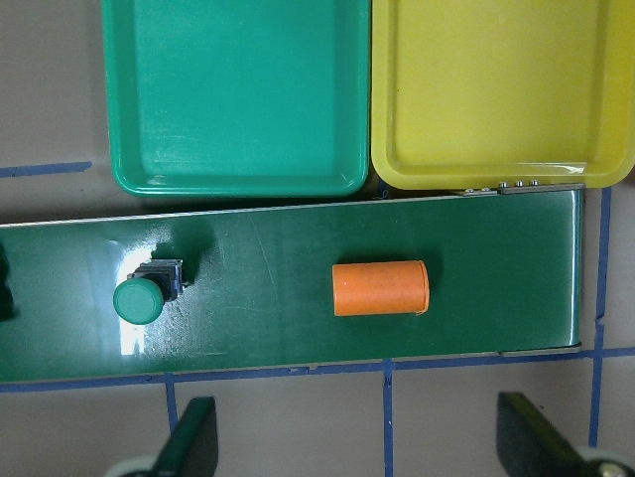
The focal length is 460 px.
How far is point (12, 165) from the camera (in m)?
0.474
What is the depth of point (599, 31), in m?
0.454
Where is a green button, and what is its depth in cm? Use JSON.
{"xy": [137, 298], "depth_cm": 36.2}
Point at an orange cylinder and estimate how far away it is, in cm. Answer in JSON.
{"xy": [387, 287], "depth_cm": 39.9}
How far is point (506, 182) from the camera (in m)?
0.454
